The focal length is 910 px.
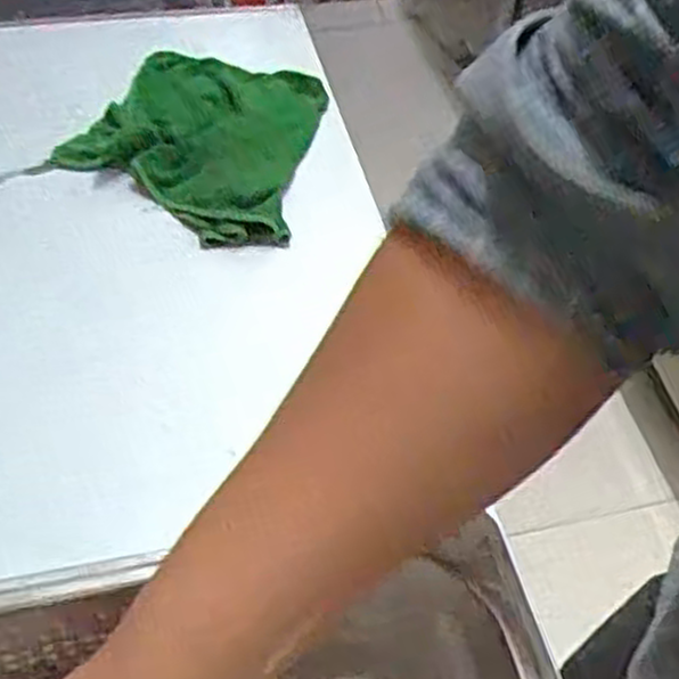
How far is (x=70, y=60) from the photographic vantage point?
880 mm

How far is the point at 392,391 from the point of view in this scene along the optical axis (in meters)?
0.285

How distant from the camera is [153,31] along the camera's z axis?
2.804 feet

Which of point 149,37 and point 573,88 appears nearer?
point 573,88

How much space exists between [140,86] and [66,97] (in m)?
0.199

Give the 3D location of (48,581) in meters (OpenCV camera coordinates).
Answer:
(-0.104, 0.087, 0.330)

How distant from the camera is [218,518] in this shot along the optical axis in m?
0.290

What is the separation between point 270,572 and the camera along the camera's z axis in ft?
0.922

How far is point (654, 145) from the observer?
0.241 metres

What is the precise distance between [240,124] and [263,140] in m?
0.022

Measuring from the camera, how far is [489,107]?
0.266 metres

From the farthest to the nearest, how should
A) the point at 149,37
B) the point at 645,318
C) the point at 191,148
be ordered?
the point at 149,37 > the point at 191,148 > the point at 645,318

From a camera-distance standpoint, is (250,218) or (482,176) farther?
(250,218)

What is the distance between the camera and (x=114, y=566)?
33.5cm

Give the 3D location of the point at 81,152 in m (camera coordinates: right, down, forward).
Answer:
(-0.196, -0.142, 0.708)

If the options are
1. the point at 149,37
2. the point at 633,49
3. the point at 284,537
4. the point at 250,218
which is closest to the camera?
the point at 633,49

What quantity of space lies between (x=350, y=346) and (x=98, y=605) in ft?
0.446

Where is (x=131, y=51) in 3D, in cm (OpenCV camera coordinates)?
(-20.6, -28.6, 92.7)

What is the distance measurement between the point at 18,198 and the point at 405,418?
489mm

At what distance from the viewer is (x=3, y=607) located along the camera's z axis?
0.322 m

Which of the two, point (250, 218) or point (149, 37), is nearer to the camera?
point (250, 218)

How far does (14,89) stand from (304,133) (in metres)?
0.335

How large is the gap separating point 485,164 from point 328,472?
0.348 feet
